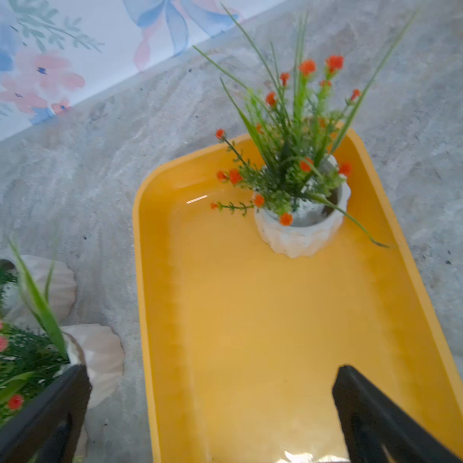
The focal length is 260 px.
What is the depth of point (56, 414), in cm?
6.9
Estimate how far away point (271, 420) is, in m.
0.270
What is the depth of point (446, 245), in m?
0.271
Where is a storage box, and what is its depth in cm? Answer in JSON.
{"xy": [222, 340], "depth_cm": 30.0}
